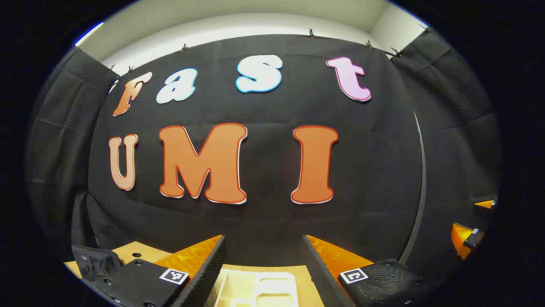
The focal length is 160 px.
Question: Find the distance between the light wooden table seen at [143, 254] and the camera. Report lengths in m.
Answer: I'd estimate 0.460 m.

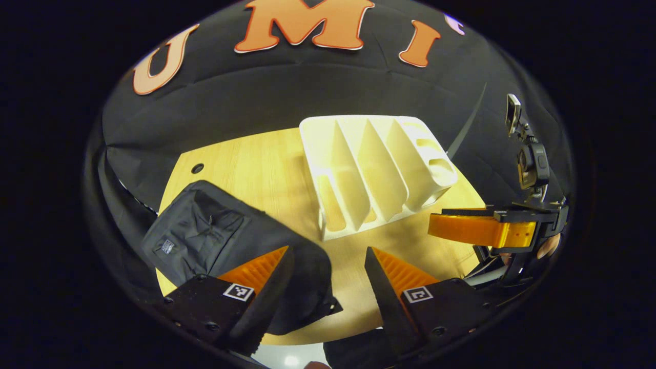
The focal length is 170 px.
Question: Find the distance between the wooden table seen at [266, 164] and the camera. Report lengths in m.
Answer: I'd estimate 0.496 m.

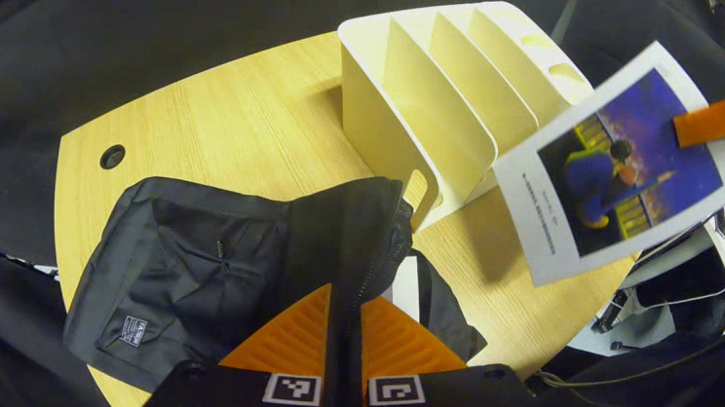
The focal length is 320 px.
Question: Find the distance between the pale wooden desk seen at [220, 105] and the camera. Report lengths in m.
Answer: I'd estimate 0.479 m.

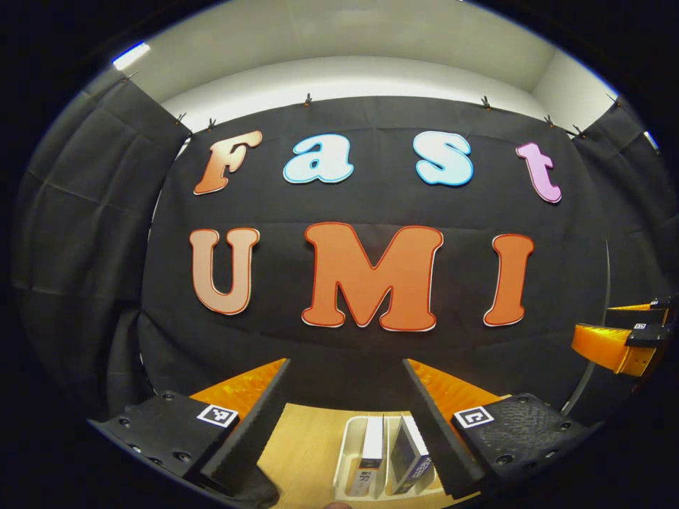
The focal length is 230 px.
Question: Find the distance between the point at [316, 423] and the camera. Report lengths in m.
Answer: I'd estimate 0.529 m.

